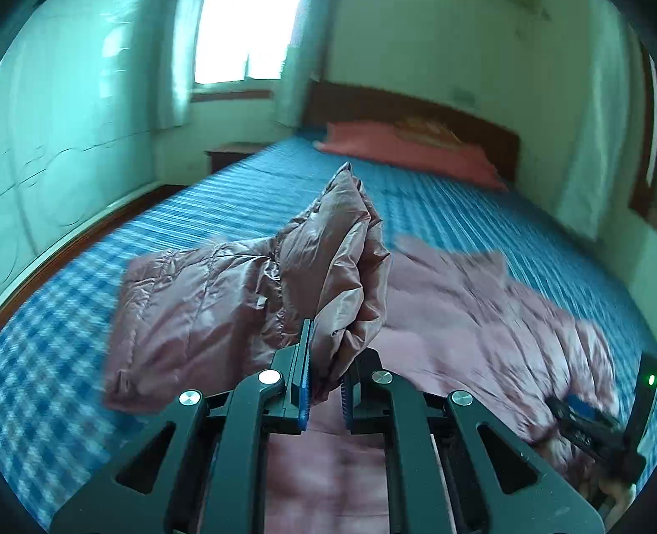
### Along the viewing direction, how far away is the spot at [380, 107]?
140.4 cm

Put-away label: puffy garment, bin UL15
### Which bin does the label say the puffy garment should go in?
Bin UL15

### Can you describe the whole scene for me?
This is a bedroom with a large bed covered in blue checked fabric, with a reddish pillow by the wooden headboard. A shiny mauve quilted garment is spread over the near part of the bed, and your dark gripper is holding part of it. Pale curtains hang by a bright window, and a second gripper is visible on the right.

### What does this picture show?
Your gripper is holding part of a shiny mauve puffy garment over a bed with a blue checked cover.

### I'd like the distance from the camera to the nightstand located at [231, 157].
148.5 cm

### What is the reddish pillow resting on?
The bed, by the headboard

